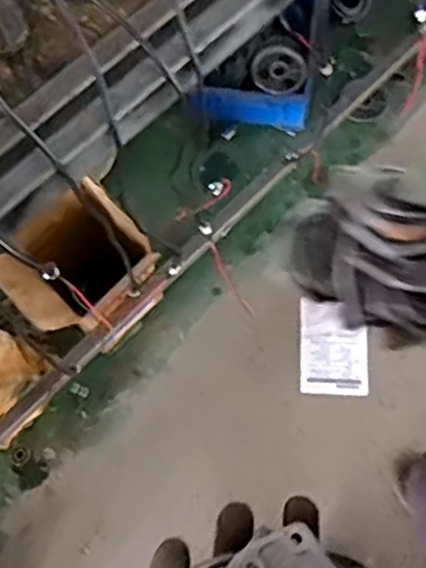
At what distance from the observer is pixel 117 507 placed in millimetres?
1375

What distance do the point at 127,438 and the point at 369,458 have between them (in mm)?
485

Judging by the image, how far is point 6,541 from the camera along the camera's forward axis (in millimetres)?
1354

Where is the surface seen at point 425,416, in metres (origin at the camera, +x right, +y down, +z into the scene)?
(0.424, 0.262, 1.403)

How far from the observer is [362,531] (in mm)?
1378

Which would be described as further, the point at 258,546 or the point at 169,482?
the point at 169,482

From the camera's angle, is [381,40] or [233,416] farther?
[381,40]

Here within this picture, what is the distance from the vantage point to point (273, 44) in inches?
59.42

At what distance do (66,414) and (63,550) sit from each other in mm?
253

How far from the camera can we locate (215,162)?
1.59 meters

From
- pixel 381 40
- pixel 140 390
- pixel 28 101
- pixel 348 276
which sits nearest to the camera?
pixel 348 276

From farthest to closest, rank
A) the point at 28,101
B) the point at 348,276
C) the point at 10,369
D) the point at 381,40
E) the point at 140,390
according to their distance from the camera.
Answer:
the point at 381,40 → the point at 140,390 → the point at 10,369 → the point at 28,101 → the point at 348,276

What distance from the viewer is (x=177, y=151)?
5.119 ft

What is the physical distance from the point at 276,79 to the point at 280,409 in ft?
2.32

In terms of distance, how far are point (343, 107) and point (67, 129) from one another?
920mm

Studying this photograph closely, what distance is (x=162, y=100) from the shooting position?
0.79 meters

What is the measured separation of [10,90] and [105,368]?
79.1 cm

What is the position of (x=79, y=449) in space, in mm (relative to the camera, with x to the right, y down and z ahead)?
(-267, 328, 1403)

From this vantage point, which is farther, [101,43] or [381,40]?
[381,40]

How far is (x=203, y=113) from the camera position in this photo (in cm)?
158.2

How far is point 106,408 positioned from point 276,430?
0.35 metres

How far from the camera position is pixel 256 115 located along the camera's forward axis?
1.54 m

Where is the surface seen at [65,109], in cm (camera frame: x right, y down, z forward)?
(-16.9, -20.1, 77.7)
